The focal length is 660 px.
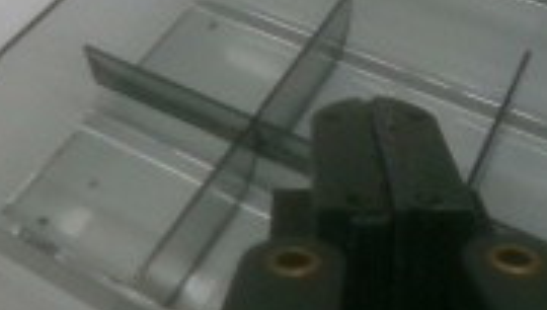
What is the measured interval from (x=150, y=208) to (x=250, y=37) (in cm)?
7.3

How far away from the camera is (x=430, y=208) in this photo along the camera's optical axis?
7.7cm

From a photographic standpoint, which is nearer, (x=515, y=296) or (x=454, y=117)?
(x=515, y=296)

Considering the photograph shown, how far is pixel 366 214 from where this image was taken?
7.9 cm

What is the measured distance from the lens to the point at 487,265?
6.9cm

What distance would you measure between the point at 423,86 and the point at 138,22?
0.097 m

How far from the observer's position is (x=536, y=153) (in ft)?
0.648

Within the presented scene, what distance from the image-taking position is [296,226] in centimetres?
8.5

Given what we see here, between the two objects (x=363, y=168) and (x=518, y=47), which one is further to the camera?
(x=518, y=47)

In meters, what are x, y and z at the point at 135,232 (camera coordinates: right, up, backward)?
(-0.039, -0.022, -0.193)

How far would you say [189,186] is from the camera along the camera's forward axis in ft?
0.656

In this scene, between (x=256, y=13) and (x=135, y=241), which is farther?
(x=256, y=13)

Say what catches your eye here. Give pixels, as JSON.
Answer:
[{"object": "clear smoky-grey plastic compartment box", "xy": [123, 71]}]

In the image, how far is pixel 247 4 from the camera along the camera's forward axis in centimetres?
24.0

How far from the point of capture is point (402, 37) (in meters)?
0.220

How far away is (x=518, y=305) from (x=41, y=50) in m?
0.156

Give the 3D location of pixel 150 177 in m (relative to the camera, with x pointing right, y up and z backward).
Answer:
(-0.037, -0.007, -0.203)

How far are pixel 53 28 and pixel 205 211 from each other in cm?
6.7
